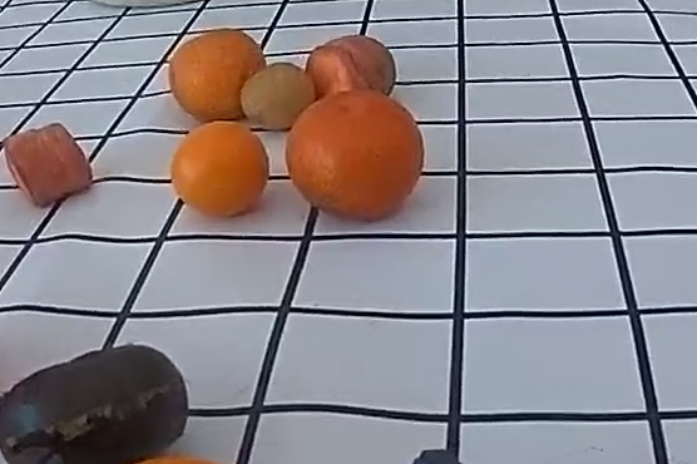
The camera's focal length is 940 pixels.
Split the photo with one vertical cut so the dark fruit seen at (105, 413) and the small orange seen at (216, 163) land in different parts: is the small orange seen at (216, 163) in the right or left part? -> right
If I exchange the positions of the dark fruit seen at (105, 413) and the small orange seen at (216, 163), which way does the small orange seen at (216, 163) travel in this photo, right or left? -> left
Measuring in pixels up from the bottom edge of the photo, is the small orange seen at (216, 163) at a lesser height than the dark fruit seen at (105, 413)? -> no
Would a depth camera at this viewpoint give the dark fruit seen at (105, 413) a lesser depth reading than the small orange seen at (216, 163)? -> yes
